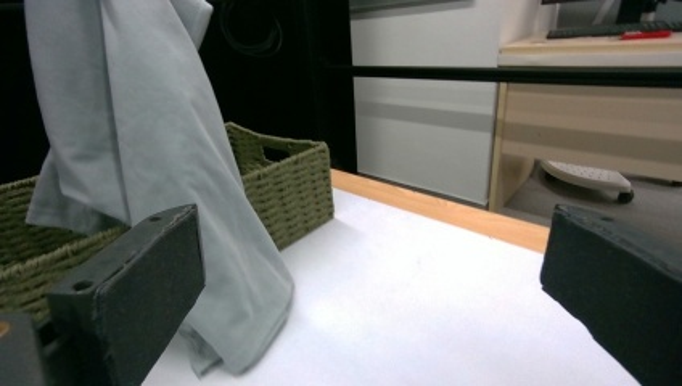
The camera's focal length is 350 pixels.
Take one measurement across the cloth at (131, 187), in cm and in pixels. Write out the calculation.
Physical span ≈ 21.0 cm
Endpoints: (27, 218), (234, 157)
Span in the image = √((234 - 27)² + (218 - 157)²) = 216 px
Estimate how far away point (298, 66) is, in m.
1.599
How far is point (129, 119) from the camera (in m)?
0.284
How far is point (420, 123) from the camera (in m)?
1.644
